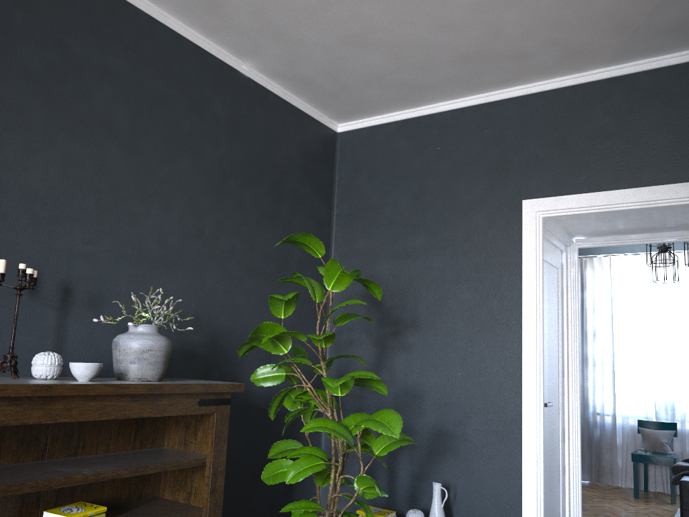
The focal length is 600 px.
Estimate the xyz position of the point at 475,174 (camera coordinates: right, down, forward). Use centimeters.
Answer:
(82, -58, 373)

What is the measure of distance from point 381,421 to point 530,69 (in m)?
2.24

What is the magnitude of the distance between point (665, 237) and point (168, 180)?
3.15 m

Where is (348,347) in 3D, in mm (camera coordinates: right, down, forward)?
(25, 538, 4034)

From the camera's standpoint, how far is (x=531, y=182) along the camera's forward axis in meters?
3.53

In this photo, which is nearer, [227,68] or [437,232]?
[227,68]

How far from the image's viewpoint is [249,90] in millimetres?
3577

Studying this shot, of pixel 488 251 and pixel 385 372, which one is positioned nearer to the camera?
pixel 488 251

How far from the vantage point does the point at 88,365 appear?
2.18m

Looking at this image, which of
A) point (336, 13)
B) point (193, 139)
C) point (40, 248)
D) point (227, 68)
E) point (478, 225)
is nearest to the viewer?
point (40, 248)

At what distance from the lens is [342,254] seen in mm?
4183

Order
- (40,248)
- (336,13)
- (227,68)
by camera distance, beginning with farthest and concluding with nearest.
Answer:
(227,68), (336,13), (40,248)

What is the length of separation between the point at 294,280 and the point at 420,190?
4.45ft

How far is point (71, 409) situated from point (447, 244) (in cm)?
241

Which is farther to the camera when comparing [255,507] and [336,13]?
[255,507]

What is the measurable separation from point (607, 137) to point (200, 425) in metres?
2.65

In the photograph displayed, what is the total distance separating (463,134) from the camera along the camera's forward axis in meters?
3.82

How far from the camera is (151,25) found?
9.77 ft

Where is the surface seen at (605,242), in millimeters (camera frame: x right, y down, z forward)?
(1808, -175, 4126)

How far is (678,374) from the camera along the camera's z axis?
6.88 meters

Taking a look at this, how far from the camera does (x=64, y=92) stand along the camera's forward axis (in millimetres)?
2567

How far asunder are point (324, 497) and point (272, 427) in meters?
0.72

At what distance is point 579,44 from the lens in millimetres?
3149
